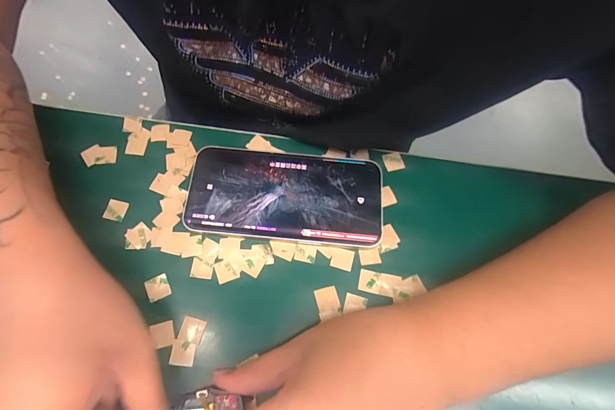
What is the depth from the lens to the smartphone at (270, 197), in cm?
26.3
